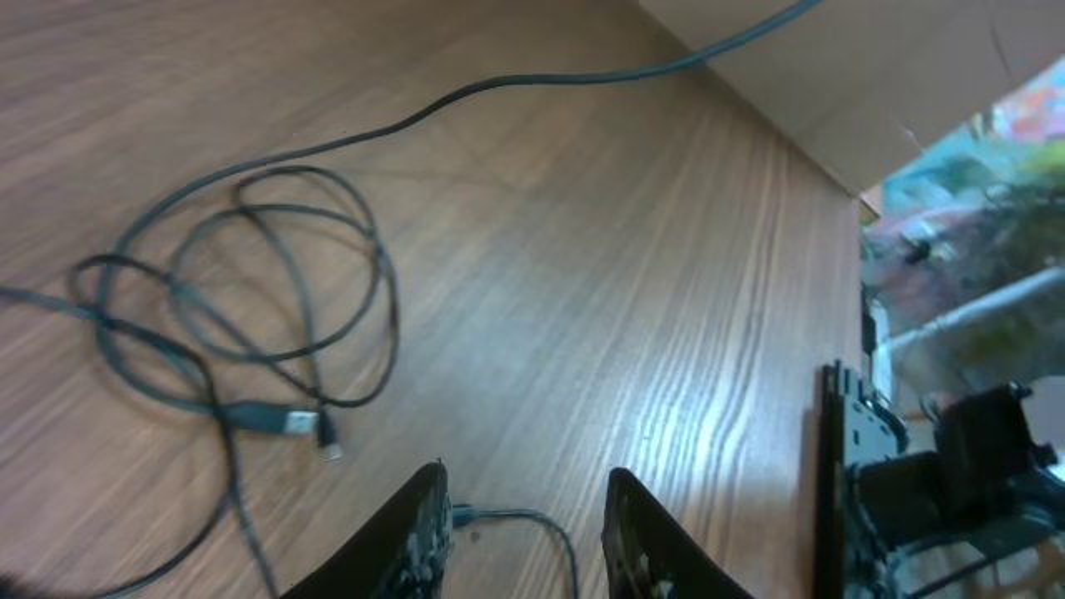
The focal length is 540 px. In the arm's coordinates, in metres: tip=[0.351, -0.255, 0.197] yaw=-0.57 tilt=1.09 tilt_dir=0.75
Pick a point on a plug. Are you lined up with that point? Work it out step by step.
Plug: at (285, 421)
Where the gripper would land if it went straight down: (334, 587)
Error right in the picture ~ -0.040 m
Error up in the picture ~ 0.074 m
Picture right, in the arm's axes = (cos(yaw), sin(yaw)) = (cos(-0.57), sin(-0.57)) = (0.842, -0.540)
Picture up, in the arm's axes = (-sin(yaw), cos(yaw)) = (0.540, 0.842)
Move = error right * picture right + error up * picture up = -0.040 * (0.842, -0.540) + 0.074 * (0.540, 0.842) = (0.006, 0.084) m
Target = tip + move = (0.351, -0.255) + (0.006, 0.084) = (0.357, -0.171) m
Distance to move = sqrt(0.006**2 + 0.084**2) = 0.084 m
Lined up (within 0.02 m)? 0.084 >= 0.02, so no
